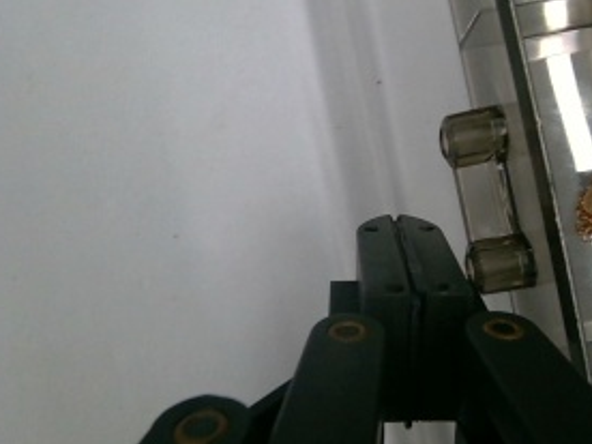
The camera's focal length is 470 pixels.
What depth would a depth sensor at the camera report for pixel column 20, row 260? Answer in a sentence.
I'd say 0.143 metres.
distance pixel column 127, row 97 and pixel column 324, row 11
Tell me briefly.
Around 0.063 metres, point to point.
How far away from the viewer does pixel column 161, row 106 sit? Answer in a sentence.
Its depth is about 0.142 metres.
